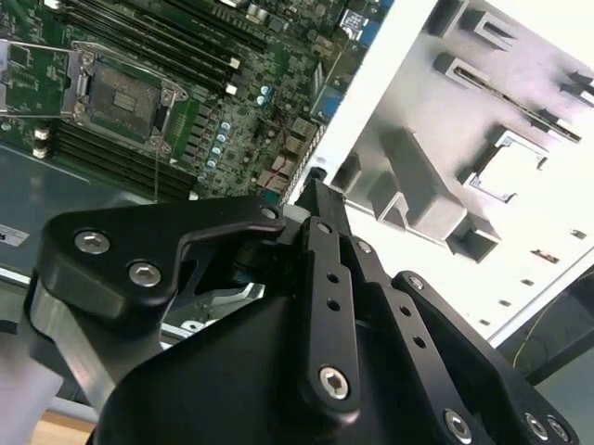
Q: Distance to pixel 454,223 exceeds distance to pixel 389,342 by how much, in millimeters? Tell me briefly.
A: Close to 156 millimeters.
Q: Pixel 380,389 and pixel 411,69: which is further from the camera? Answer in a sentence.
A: Pixel 411,69 is further.
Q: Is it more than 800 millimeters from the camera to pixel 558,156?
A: no
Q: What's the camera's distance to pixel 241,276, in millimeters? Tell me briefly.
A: Around 107 millimeters.
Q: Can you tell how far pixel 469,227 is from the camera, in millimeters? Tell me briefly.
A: Approximately 405 millimeters.
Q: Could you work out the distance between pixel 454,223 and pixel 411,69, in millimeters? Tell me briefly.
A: Looks like 156 millimeters.
